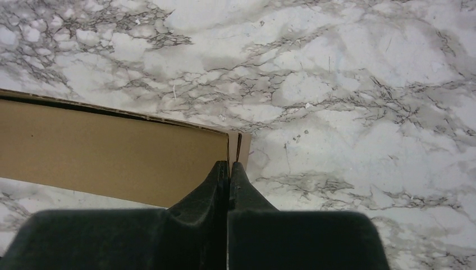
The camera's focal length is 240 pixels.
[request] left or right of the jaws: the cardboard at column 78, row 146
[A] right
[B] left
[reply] B
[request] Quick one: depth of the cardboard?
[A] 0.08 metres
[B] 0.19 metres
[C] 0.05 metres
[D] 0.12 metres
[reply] B
